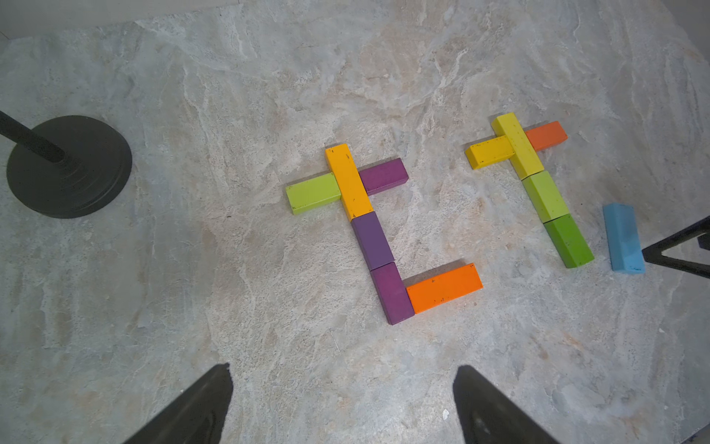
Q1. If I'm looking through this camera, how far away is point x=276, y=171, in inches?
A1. 11.9 inches

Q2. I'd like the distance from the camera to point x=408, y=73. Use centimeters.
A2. 36.0 centimeters

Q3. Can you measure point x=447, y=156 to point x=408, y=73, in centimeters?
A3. 13.3 centimeters

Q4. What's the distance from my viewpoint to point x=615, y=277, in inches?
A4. 12.5 inches

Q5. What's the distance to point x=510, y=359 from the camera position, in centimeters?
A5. 27.7 centimeters

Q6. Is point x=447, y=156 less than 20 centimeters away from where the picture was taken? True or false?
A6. false

